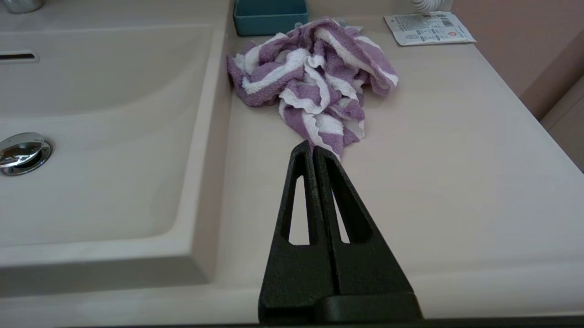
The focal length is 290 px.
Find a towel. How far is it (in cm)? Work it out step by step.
Location: (309, 69)
Endpoints: (282, 118), (341, 26)
Apparent size = sqrt((341 - 282)^2 + (118 - 26)^2) = 109 px
True size: about 12.5 cm
Depth = focal length * true size / apparent size = 290 * 12.5 / 109 = 33.3 cm
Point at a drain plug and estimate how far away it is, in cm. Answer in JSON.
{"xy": [27, 148], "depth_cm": 39.8}
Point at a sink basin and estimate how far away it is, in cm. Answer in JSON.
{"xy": [110, 217], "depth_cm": 33.0}
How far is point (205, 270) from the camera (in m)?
0.241
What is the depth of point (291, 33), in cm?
35.5
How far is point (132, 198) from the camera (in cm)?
34.2
